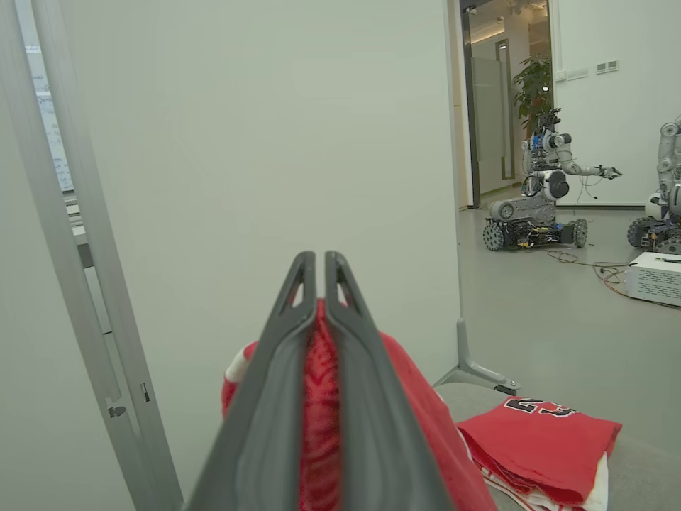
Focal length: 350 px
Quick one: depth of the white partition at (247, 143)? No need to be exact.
roughly 64 cm
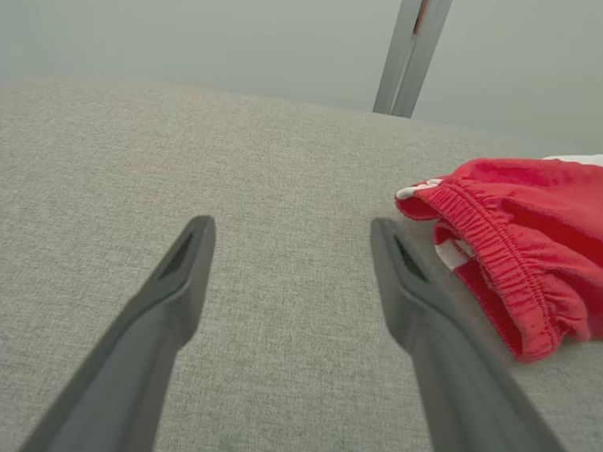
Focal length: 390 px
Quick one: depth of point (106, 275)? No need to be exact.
roughly 21 cm
